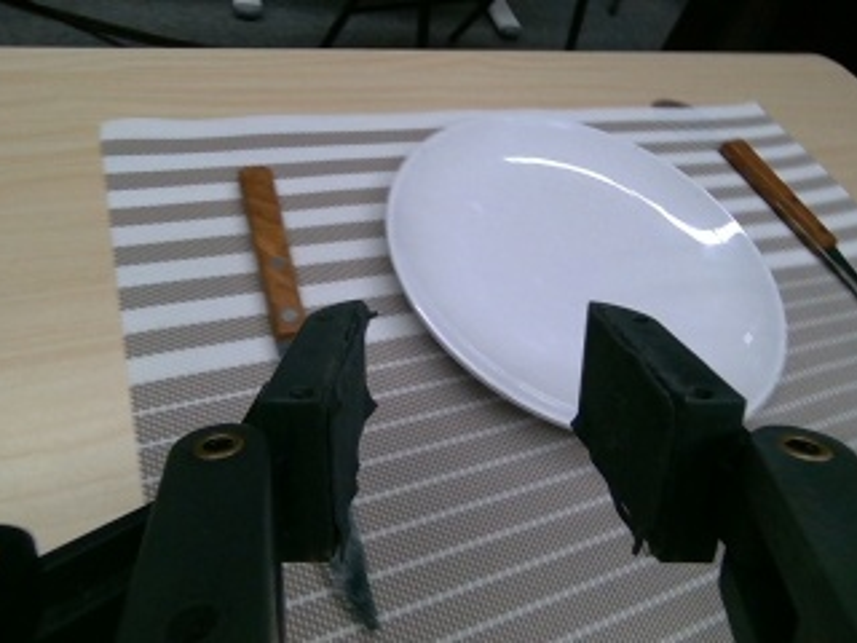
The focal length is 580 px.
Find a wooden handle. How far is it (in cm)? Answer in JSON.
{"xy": [756, 172], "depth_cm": 37.5}
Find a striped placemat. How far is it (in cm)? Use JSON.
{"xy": [496, 537], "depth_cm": 20.8}
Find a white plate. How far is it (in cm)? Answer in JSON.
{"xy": [544, 221], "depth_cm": 30.6}
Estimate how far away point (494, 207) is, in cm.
30.3
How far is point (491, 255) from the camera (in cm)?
28.3
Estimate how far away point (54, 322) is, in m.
0.218
